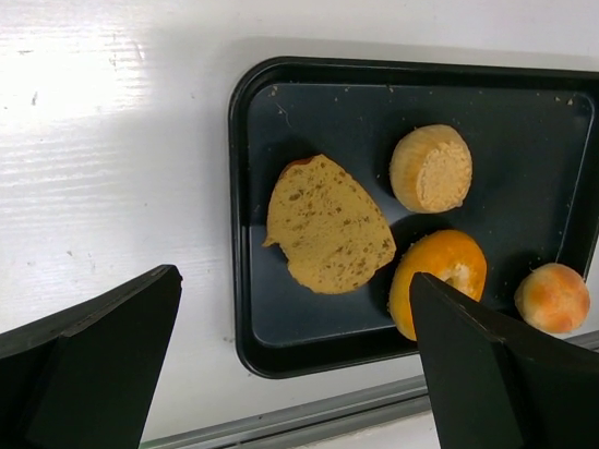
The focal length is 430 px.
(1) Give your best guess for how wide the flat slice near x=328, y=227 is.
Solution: 75 mm
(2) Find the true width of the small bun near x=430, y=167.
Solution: 60 mm
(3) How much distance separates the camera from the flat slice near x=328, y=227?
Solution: 307 mm
